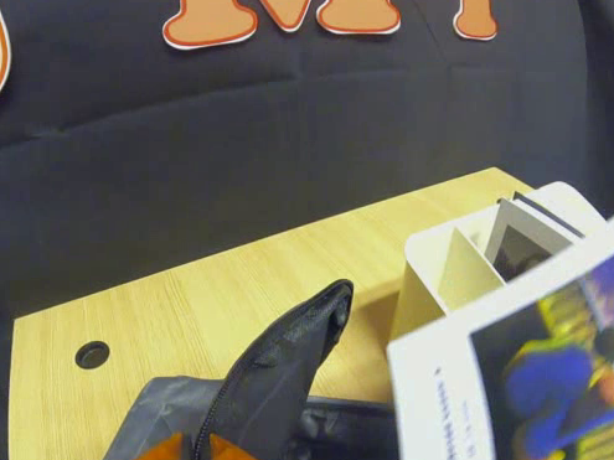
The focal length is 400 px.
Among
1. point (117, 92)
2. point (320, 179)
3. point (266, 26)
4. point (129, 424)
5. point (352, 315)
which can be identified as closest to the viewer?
point (129, 424)

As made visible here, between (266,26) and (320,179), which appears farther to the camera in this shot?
(320,179)

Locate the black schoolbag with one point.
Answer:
(282, 370)

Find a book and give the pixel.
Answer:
[573,370]

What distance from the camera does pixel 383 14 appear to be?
21.43 inches

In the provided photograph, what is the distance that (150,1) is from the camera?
13.92 inches

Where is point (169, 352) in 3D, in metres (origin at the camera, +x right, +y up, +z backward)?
(-0.182, -0.190, -0.490)

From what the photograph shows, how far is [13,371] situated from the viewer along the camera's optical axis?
0.425 metres

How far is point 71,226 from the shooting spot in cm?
47.3

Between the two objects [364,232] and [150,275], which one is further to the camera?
[364,232]

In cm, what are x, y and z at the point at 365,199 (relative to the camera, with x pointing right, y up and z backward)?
(11.8, 7.0, -78.2)

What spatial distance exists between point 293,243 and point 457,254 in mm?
329

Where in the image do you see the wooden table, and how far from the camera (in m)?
(139, 320), 0.535 m

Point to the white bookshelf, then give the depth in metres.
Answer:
[449,258], 0.454 metres

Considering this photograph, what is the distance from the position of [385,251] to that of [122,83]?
1.668ft

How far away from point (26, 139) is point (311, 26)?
1.344 ft

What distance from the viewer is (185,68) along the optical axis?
43.2cm

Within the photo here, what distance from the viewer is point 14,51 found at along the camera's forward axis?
0.968 feet

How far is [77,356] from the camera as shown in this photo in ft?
1.528

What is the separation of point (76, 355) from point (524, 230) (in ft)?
1.975

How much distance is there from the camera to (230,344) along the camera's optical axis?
1.680 ft
